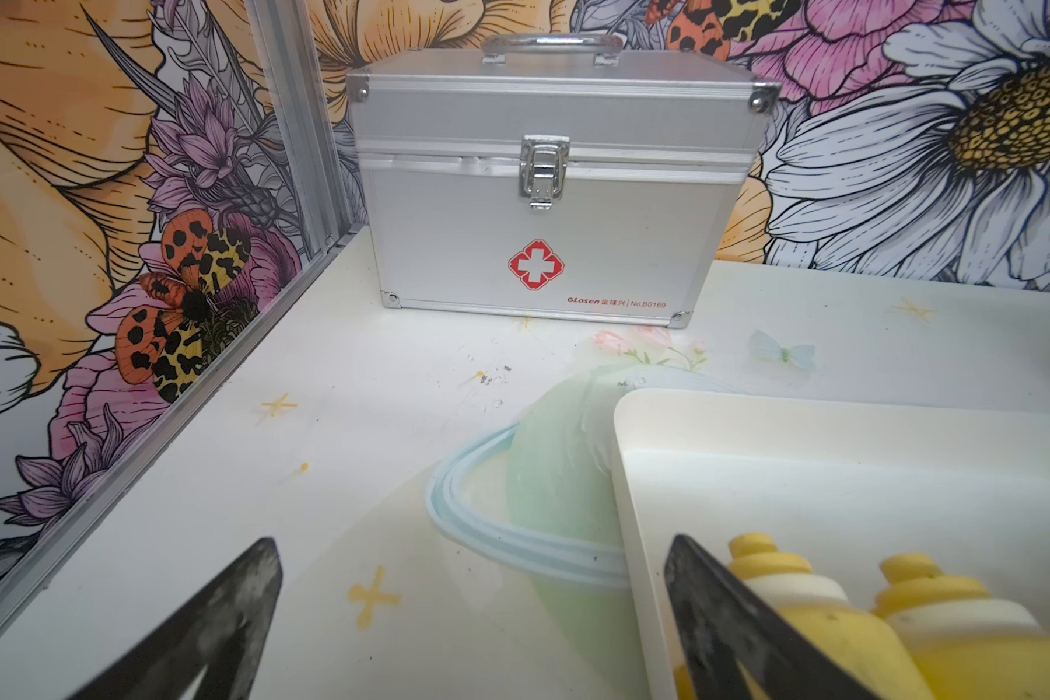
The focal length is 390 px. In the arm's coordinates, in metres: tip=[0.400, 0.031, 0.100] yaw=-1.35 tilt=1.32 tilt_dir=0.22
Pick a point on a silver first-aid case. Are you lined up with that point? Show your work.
Silver first-aid case: pixel (557, 158)
Going straight down, the gripper lands at: (480, 664)
Error right in the picture: about 0.049 m
Error up in the picture: about 0.210 m
Picture right, in the arm's axes = (cos(yaw), sin(yaw)) = (cos(-1.35), sin(-1.35)) = (0.219, -0.976)
Picture up, in the arm's axes = (-sin(yaw), cos(yaw)) = (0.976, 0.219)
Move = error right * picture right + error up * picture up = 0.049 * (0.219, -0.976) + 0.210 * (0.976, 0.219) = (0.216, -0.002) m
New position = tip + move = (0.400, 0.031) + (0.216, -0.002) = (0.616, 0.029) m
Distance to move = sqrt(0.216^2 + (-0.002)^2) = 0.216 m
Lined up (within 0.02 m)? 0.216 >= 0.02, so no
